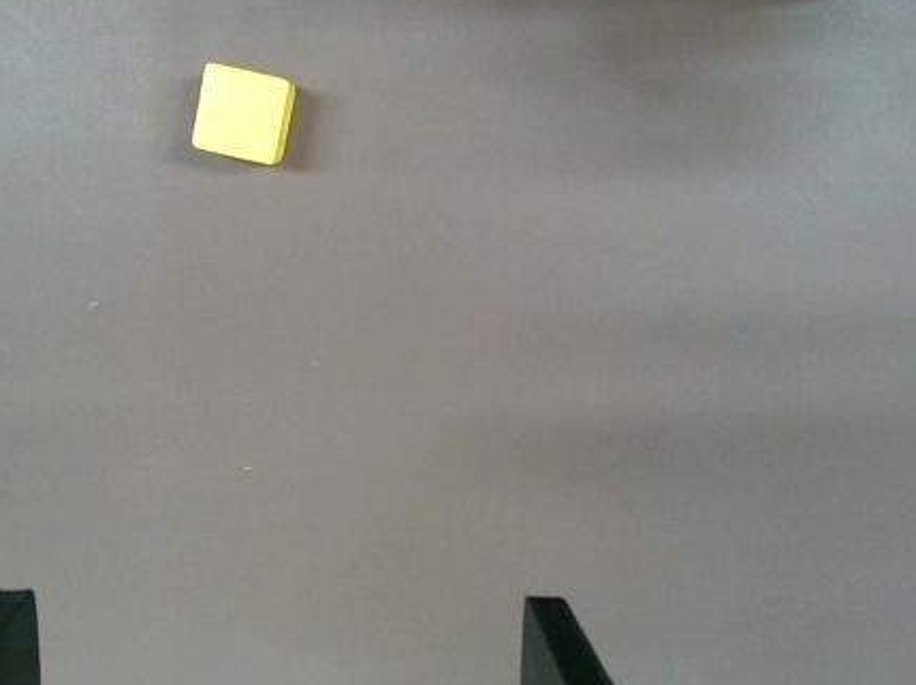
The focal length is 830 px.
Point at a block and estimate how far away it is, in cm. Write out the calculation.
Position in the image: (244, 114)
Edges: (196, 105), (290, 124)
Size in the image = √((290 − 196)² + (124 − 105)²) = 96 px
Physical size ≈ 5.6 cm
Distance from the camera = focal length × physical size ÷ size in the image = 830 × 5.6 ÷ 96 = 48.4 cm
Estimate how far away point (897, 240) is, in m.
0.533
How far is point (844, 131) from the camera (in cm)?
51.9
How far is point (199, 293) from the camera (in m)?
0.551
